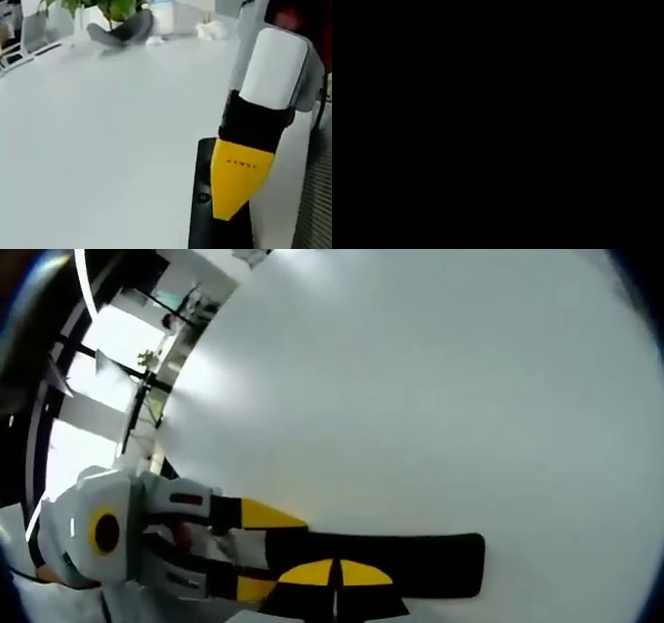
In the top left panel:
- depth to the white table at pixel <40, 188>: 206 millimeters
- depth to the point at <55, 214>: 176 millimeters
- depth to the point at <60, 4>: 644 millimeters
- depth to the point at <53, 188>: 203 millimeters
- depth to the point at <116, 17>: 633 millimeters
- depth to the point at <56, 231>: 162 millimeters
